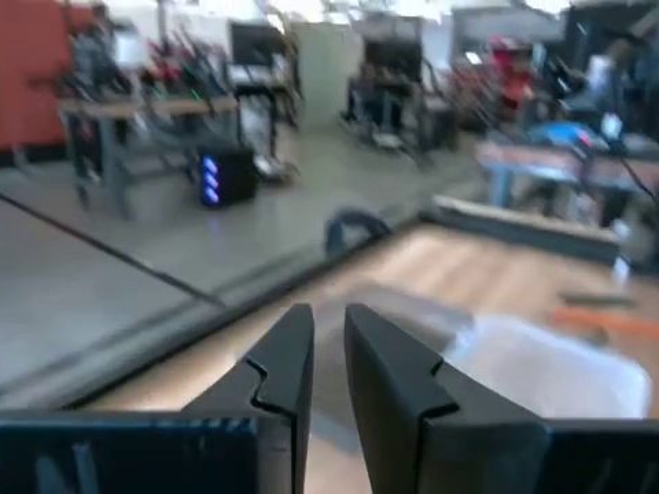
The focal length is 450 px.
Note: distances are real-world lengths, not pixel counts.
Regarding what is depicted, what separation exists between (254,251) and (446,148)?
342.0cm

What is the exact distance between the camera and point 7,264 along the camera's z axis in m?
2.632

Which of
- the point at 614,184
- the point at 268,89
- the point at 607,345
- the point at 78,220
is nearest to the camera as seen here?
the point at 607,345

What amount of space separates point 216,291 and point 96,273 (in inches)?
31.25

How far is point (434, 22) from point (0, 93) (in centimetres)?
445.0

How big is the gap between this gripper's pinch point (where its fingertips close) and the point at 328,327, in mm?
371

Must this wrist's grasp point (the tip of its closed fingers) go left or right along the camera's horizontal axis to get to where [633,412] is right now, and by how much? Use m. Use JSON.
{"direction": "right", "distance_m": 0.242}

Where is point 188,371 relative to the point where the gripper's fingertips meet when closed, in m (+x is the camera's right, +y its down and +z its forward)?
(-0.130, 0.093, 0.284)

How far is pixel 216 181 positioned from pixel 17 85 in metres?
2.034

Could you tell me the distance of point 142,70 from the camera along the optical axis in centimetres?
322.2

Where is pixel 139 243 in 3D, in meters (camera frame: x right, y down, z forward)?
(-1.346, -0.025, 3.043)

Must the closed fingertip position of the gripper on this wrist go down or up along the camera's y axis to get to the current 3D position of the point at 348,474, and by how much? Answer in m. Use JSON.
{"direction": "down", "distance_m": 0.135}

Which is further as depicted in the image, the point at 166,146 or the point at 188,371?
the point at 166,146

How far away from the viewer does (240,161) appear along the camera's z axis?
148.91 inches

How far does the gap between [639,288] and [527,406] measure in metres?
0.359

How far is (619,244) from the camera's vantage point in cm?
72.3

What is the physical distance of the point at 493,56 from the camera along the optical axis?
5075 mm

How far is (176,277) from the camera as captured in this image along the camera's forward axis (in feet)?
8.364

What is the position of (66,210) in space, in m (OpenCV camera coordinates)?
(-2.275, -0.316, 3.662)

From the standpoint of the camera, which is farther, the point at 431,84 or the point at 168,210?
the point at 431,84

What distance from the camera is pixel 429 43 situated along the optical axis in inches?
202.76

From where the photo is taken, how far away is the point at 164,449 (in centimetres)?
3.4

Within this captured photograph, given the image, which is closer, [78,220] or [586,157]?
[586,157]

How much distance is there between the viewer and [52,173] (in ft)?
14.849

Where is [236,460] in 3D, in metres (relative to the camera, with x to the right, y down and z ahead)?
(-0.007, 0.017, 0.034)

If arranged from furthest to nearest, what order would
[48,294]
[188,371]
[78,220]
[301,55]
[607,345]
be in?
[301,55] > [78,220] > [48,294] > [607,345] > [188,371]

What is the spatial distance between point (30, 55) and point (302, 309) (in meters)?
4.805
